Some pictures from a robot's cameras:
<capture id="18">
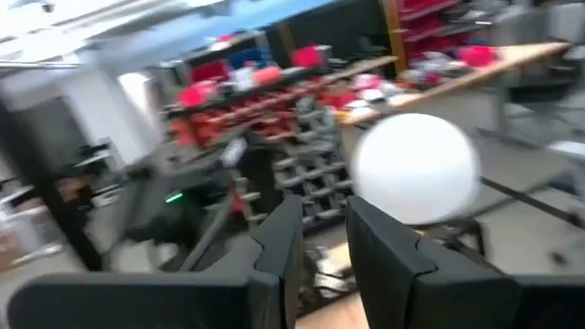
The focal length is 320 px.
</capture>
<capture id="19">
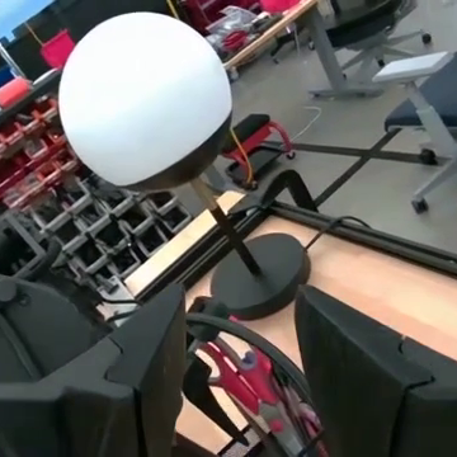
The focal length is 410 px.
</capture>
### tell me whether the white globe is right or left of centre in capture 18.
Right.

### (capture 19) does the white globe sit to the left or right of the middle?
Left.

